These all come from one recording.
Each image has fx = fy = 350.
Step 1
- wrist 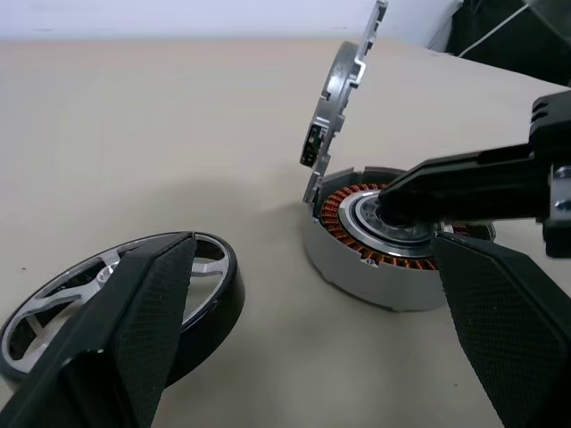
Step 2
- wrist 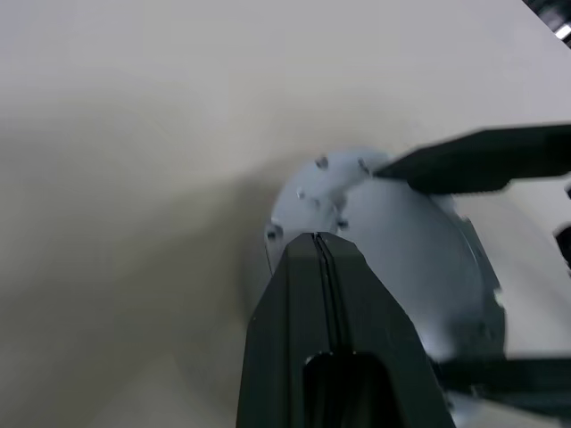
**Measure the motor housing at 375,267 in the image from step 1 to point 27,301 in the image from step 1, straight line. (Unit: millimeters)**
130 mm

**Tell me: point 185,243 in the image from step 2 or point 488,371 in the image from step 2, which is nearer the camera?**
point 488,371 in the image from step 2

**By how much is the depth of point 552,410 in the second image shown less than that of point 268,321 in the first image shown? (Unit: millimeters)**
57 mm

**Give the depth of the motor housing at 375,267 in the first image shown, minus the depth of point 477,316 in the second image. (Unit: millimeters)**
24 mm

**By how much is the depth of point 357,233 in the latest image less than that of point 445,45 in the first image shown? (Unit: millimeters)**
842 mm

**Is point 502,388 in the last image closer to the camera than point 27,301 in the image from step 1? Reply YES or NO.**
YES

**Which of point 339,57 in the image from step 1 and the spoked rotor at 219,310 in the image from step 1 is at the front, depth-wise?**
the spoked rotor at 219,310 in the image from step 1

